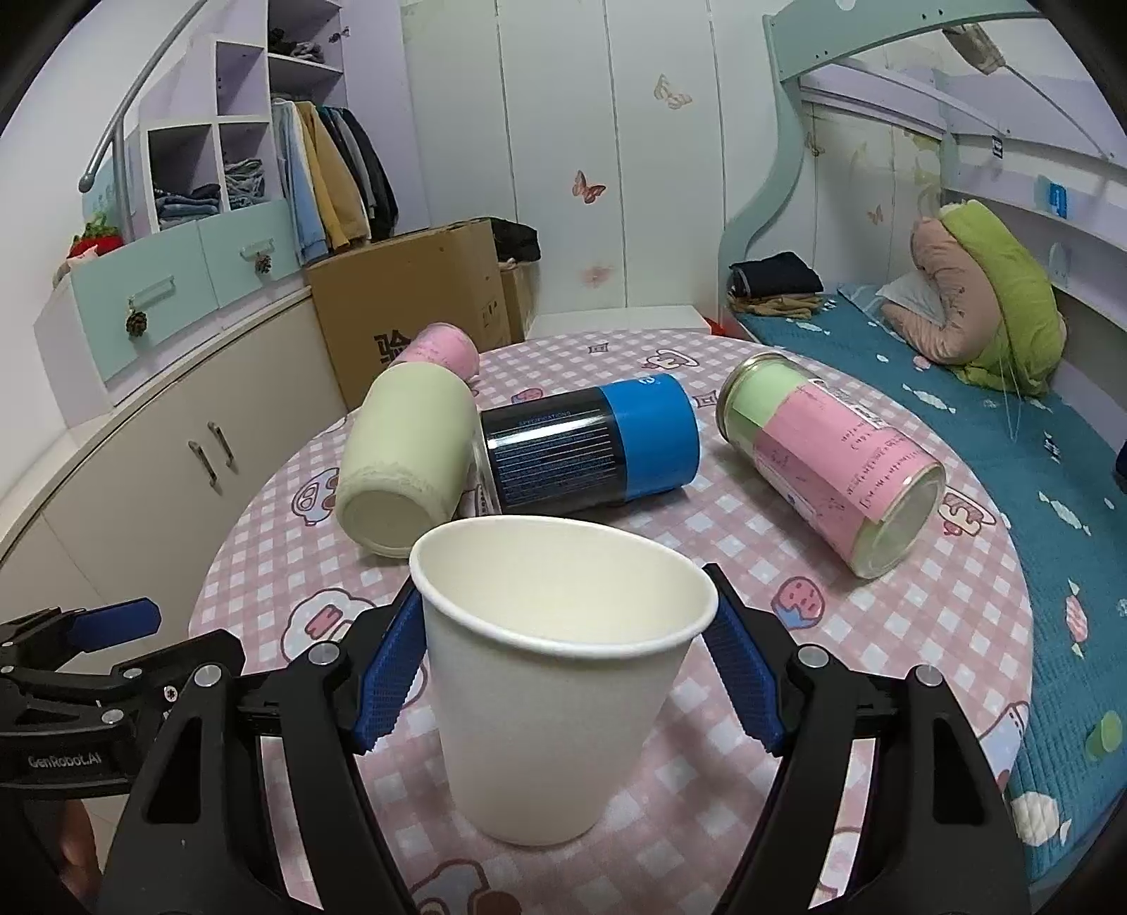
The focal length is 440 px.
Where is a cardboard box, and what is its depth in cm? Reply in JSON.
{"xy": [377, 293], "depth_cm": 94.1}
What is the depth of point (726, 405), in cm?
24.6
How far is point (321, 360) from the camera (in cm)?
103.9
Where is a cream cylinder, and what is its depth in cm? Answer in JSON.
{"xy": [408, 449], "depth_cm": 20.5}
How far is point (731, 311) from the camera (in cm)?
145.2
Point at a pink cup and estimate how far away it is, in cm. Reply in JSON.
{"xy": [444, 344], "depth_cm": 36.9}
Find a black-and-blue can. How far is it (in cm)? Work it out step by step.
Position in the image: (624, 440)
Opposite edges: (478, 472), (696, 425)
Size in the image = √((696 - 478)² + (472 - 425)²) = 223 px
True size ≈ 11.1 cm
Distance = focal length · true size / size in the image = 440 · 11.1 / 223 = 21.9 cm
